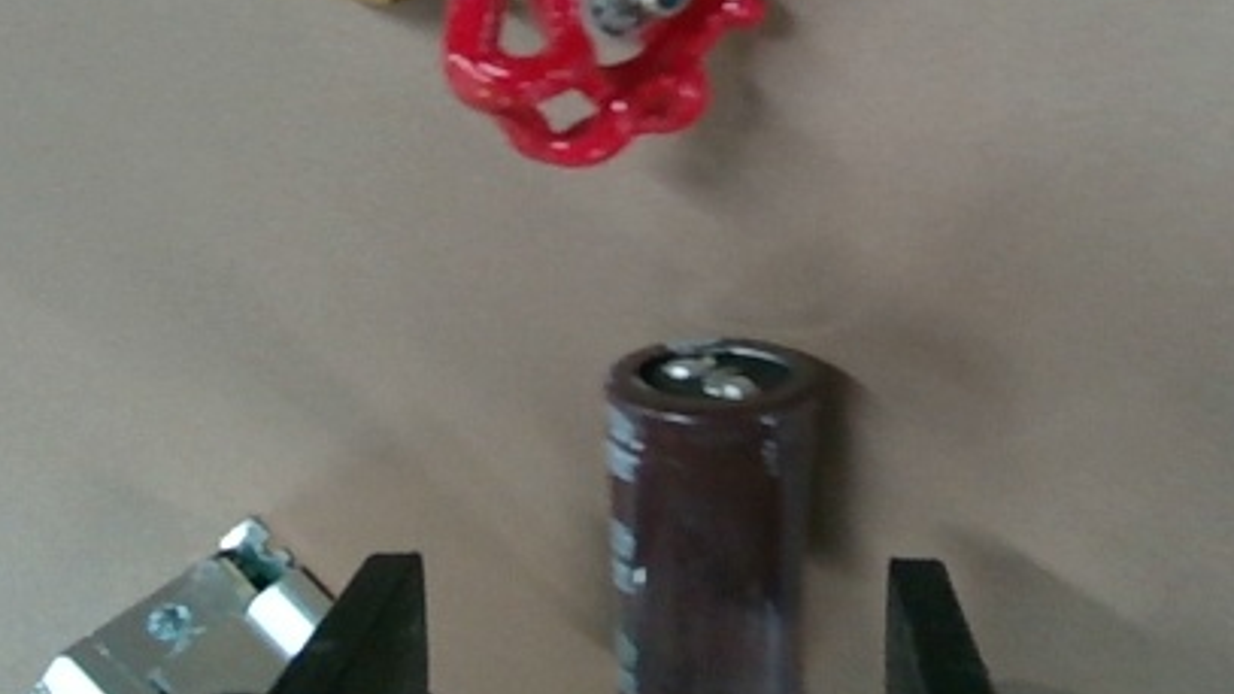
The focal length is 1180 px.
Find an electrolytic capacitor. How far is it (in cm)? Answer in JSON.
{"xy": [710, 565], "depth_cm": 15.4}
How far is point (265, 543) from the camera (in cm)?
21.5
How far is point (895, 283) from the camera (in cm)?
16.8
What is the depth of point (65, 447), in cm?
22.8
